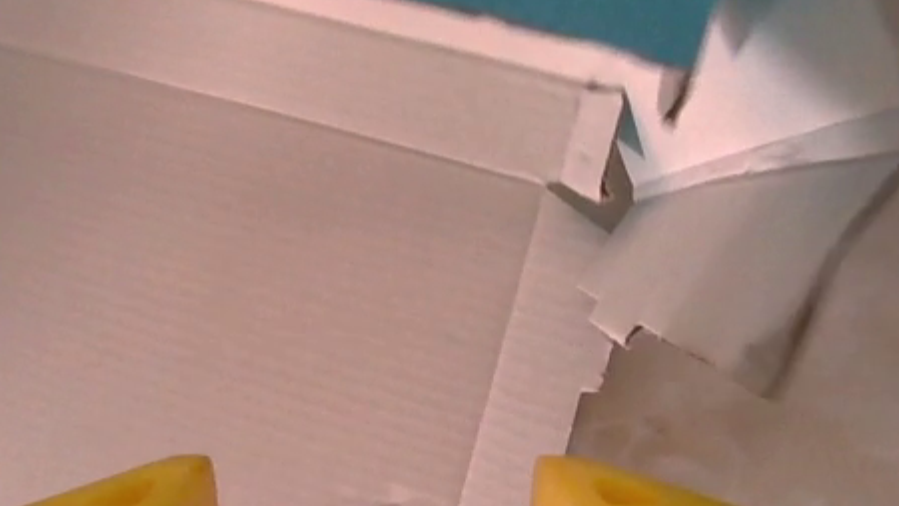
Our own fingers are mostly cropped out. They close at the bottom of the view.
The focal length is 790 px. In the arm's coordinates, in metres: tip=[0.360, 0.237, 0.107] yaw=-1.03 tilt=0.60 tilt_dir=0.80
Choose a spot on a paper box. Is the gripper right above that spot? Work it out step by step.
Paper box: at (122, 199)
Going straight down, the gripper lands at: (442, 393)
Error right in the picture ≈ -0.086 m
Error up in the picture ≈ 0.051 m
Picture right, in the arm's axes = (cos(yaw), sin(yaw)) = (cos(-1.03), sin(-1.03)) = (0.515, -0.857)
Picture up, in the arm's axes = (-sin(yaw), cos(yaw)) = (0.857, 0.515)
Move = error right · picture right + error up · picture up = -0.086 · (0.515, -0.857) + 0.051 · (0.857, 0.515) = (-0.001, 0.100) m
Goal = tip + move = (0.360, 0.237) + (-0.001, 0.100) = (0.359, 0.337) m
Distance to move = √((-0.001)² + 0.100²) = 0.100 m
Lined up (within 0.02 m)? 0.100 ≥ 0.02, so no
